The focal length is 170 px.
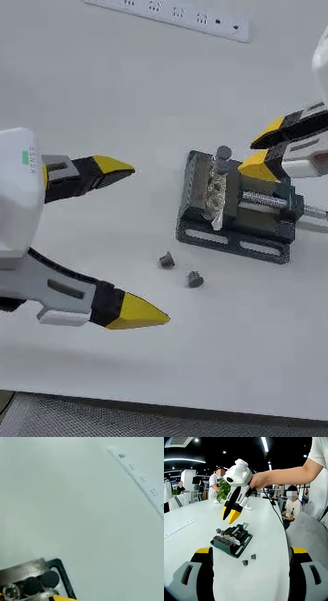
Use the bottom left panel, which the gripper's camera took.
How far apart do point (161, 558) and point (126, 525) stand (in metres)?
0.099

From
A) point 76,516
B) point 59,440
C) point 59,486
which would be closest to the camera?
point 76,516

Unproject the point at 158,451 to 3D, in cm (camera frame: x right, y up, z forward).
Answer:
(29.2, 22.7, 53.6)

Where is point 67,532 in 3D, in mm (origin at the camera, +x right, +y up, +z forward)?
(-22, -21, 275)

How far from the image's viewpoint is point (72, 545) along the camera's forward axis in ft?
0.871

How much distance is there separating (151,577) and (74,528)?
168mm

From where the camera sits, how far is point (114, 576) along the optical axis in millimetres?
261

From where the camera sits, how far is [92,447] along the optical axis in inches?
16.55

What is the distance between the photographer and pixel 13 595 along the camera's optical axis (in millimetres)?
159

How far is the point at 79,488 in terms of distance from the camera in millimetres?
330

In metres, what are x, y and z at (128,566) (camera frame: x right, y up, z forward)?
(0.082, -0.078, 0.276)

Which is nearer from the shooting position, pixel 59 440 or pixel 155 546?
pixel 155 546

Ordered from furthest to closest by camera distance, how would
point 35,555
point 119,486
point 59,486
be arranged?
point 119,486 → point 59,486 → point 35,555

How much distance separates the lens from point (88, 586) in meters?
0.241

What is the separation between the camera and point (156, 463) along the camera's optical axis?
478 mm

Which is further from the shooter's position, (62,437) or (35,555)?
(62,437)

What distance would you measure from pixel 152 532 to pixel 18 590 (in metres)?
0.274

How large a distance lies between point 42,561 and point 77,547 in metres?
0.081

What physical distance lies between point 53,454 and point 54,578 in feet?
0.946

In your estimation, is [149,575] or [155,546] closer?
[149,575]

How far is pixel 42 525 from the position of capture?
0.268 m

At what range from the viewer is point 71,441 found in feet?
1.358

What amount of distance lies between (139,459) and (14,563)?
1.386 ft
